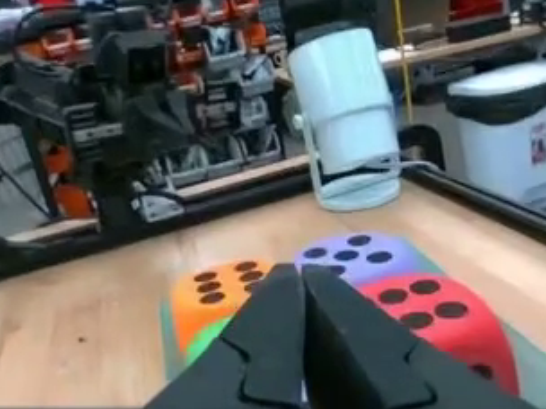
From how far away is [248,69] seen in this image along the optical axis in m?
2.29

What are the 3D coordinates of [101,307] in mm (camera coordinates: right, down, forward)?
(-170, 102, 572)

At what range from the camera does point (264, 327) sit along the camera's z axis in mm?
79

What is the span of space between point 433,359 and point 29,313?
598 millimetres

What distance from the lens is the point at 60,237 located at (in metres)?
0.74

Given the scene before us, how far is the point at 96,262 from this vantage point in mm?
688

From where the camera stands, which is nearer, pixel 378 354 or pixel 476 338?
pixel 378 354

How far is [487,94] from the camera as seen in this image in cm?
221.4

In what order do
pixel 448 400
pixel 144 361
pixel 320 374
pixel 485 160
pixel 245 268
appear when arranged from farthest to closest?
pixel 485 160
pixel 144 361
pixel 245 268
pixel 320 374
pixel 448 400

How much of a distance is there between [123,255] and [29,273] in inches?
4.70

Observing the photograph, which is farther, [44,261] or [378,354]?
[44,261]

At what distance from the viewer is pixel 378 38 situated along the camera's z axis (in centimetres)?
247.5

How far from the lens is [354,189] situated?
2.294 ft

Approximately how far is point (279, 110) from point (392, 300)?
224.8 cm

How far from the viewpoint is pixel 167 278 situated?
60.6cm

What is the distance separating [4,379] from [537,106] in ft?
7.22

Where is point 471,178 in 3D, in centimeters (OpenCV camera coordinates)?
(79.4, -10.5, 240.0)

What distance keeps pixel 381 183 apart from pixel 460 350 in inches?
16.82

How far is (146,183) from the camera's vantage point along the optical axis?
2.491ft

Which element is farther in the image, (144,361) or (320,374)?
(144,361)

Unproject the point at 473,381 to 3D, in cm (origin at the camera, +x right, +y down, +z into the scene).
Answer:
(2.2, 1.9, 6.6)

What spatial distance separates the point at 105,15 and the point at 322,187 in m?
0.31

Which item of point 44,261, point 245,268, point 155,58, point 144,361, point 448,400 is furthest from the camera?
point 44,261
